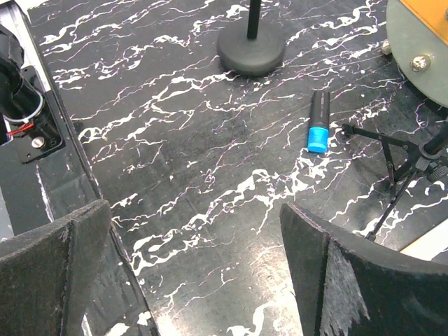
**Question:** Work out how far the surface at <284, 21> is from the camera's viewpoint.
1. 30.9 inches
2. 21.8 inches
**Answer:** 2

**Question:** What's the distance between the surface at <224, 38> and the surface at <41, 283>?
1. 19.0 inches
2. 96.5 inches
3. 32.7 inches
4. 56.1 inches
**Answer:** 1

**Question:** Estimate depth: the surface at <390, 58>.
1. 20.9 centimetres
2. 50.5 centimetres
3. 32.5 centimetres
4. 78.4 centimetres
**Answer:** 2

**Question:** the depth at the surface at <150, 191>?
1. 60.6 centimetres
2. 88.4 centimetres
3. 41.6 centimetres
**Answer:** 3

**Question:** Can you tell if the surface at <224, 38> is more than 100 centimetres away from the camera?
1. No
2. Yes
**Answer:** 1

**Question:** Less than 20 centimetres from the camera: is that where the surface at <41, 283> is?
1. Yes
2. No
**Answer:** 1

